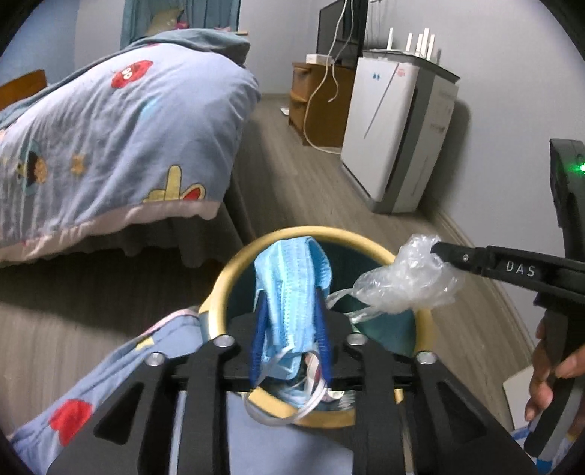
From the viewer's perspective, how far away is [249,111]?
0.911 feet

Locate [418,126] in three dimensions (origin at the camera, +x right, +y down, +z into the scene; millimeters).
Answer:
(412, -363, 613)

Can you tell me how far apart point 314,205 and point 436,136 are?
0.528 meters

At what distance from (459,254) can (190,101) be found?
0.308 metres

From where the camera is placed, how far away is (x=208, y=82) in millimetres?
232

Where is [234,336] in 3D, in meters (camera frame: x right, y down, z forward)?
(-0.023, 0.040, 0.084)

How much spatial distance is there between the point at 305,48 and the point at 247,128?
65.38 inches

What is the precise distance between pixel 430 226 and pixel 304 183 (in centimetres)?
56.3

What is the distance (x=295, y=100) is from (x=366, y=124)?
738mm

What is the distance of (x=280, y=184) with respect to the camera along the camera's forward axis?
0.931 metres

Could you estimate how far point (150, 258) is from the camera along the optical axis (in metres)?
0.577

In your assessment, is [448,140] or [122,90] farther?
[448,140]

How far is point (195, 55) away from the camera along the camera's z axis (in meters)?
0.274

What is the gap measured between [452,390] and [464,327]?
67.4 centimetres

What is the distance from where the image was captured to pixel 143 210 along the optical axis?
0.233m

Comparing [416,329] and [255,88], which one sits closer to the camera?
[416,329]

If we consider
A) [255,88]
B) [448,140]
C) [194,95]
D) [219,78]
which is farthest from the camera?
[448,140]

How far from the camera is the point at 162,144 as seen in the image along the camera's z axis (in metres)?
0.213

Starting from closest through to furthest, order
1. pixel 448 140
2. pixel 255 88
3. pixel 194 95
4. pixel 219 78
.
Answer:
pixel 194 95
pixel 219 78
pixel 255 88
pixel 448 140

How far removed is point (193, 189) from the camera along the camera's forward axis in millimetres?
224

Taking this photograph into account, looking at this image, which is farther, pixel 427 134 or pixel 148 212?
pixel 427 134

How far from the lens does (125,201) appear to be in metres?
0.232

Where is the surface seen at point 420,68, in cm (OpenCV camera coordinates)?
(38.2, -50.5, 46.9)
